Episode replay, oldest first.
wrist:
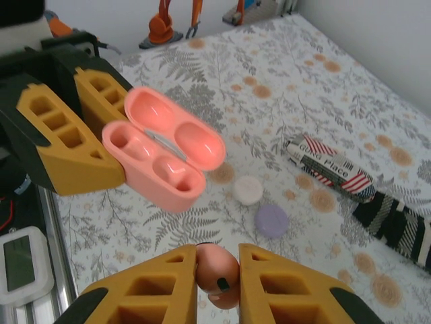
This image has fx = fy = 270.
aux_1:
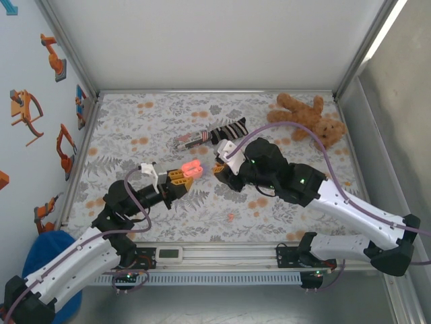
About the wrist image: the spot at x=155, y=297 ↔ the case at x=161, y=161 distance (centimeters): 8.6
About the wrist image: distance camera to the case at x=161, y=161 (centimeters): 13.8
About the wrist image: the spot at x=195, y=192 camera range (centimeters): 13.4
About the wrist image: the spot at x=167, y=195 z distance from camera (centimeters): 13.5
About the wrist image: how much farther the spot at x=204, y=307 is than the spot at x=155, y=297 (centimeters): 28.2
